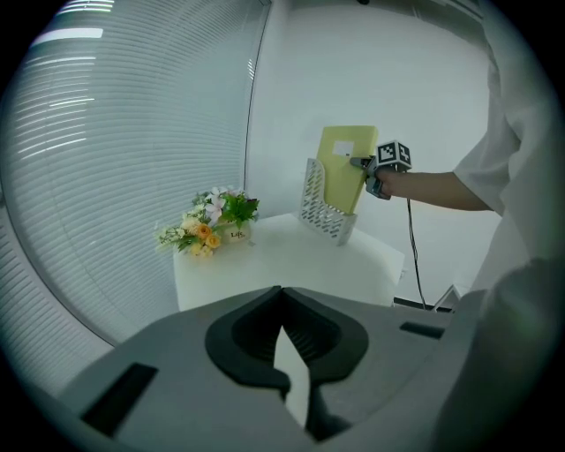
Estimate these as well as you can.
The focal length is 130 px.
Straight-line distance, pixel <380, 265> to pixel <205, 170>?
A. 52 cm B. 29 cm C. 16 cm D. 93 cm
=> D
Along the viewing direction, how far away is pixel <205, 170>?
A. 63 cm B. 132 cm C. 14 cm D. 30 cm
=> A
Tell me which of pixel <199, 148> and pixel <344, 168> is more distant from the lens.
A. pixel <344, 168> B. pixel <199, 148>
=> B
Camera-to-pixel <170, 181> range?
A. 48 cm B. 100 cm
=> A
